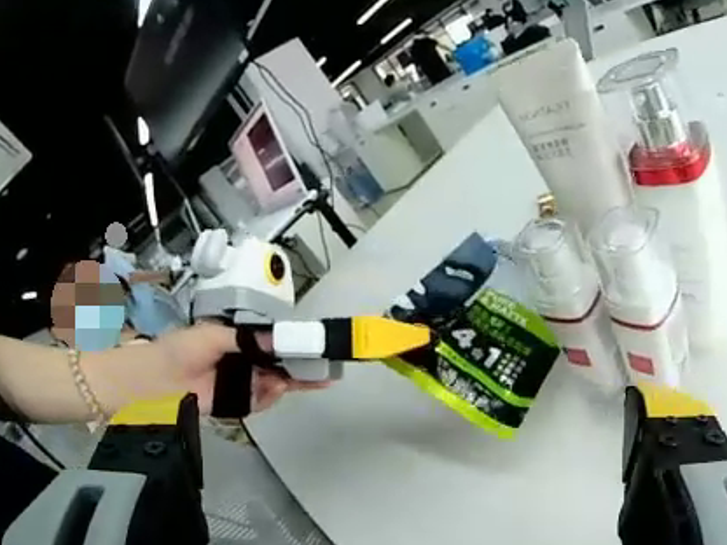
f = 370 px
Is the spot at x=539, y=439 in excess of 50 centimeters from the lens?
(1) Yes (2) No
2

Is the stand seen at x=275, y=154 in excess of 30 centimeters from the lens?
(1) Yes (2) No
1

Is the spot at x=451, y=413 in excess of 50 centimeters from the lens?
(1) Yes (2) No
2

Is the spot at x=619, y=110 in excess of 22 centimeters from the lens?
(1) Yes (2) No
2

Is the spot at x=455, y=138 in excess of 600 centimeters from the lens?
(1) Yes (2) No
2

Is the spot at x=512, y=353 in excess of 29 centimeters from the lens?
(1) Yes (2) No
2

